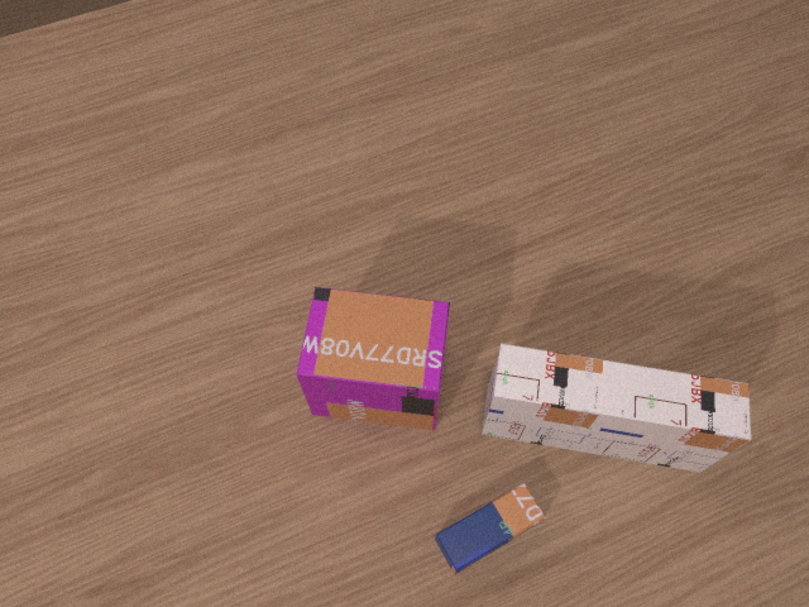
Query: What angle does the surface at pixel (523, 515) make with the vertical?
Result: 90°
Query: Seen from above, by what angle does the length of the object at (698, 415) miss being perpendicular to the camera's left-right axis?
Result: 79°
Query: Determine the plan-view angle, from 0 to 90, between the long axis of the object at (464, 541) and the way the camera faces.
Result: 62°
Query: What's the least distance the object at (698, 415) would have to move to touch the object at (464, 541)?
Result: 2.7 centimetres
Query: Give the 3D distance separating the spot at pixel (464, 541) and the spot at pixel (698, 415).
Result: 13.2 centimetres
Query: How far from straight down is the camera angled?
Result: 27°
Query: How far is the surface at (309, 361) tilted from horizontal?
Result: 0°
